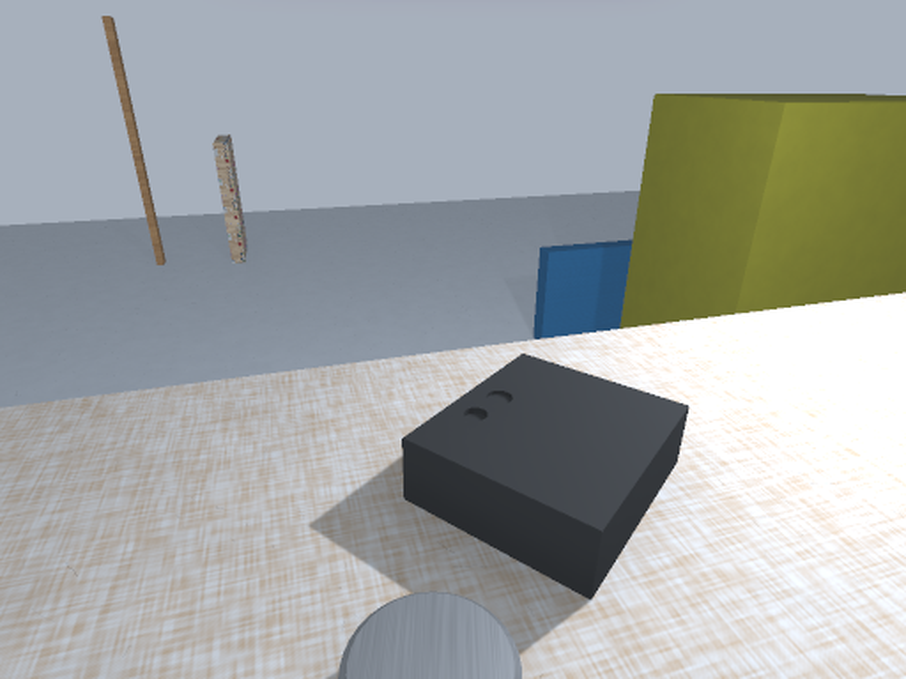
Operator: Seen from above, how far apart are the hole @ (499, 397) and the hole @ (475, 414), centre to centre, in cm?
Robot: 3.1
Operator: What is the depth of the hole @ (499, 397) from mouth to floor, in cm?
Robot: 0.3
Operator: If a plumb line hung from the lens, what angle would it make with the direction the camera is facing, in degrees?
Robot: 65
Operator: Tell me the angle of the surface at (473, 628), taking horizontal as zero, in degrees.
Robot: 0
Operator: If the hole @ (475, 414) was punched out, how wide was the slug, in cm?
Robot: 1.8
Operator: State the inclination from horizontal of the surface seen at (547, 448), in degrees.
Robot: 0
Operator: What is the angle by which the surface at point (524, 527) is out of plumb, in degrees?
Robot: 0
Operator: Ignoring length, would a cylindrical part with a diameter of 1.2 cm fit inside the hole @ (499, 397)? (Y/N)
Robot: Y.
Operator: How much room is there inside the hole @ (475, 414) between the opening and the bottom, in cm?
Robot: 0.5
